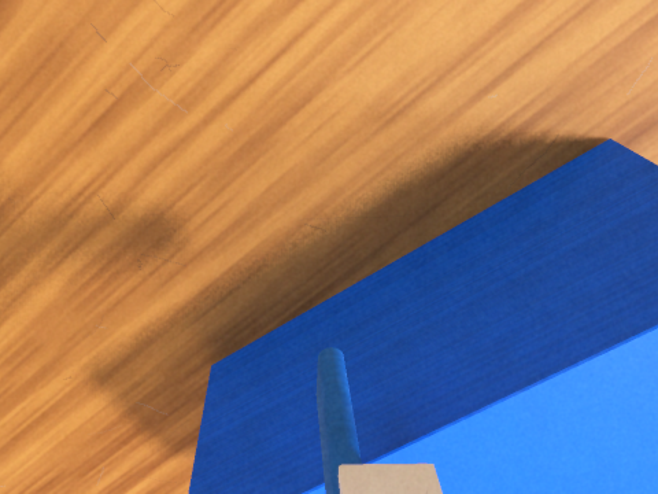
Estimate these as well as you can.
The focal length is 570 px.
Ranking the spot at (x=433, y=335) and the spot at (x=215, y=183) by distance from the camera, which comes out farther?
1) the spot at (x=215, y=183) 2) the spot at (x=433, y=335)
1)
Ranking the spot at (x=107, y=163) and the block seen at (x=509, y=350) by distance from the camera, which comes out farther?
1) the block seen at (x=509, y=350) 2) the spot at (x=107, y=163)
2)
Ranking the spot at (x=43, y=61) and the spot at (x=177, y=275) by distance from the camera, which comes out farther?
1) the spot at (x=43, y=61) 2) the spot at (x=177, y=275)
2)
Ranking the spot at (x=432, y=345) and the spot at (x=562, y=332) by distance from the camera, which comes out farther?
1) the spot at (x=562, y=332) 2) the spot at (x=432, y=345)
2)
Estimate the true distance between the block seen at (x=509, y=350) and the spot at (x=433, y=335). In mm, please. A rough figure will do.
24 mm
